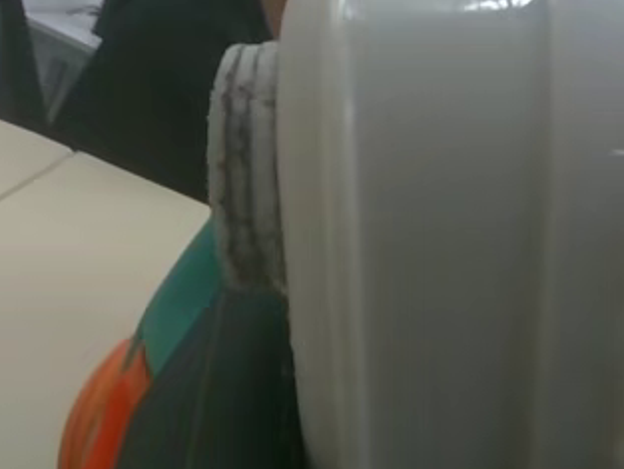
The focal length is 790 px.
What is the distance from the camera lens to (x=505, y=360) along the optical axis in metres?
0.059

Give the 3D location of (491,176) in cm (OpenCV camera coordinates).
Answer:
(1.3, -0.4, 5.8)

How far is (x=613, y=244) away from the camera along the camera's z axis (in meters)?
0.058

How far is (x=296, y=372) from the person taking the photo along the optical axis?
0.207ft

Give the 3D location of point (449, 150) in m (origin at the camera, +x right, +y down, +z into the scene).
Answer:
(0.010, -0.006, 0.059)

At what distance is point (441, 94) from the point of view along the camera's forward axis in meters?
0.058

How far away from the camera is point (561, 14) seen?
0.057 metres

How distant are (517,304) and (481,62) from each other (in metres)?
0.018

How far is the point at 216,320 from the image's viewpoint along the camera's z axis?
2.93 inches

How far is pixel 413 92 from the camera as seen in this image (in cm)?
5.9

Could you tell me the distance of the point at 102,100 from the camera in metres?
0.883

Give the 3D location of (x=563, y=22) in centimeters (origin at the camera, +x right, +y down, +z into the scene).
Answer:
(1.9, -1.6, 5.7)

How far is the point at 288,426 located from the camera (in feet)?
0.208
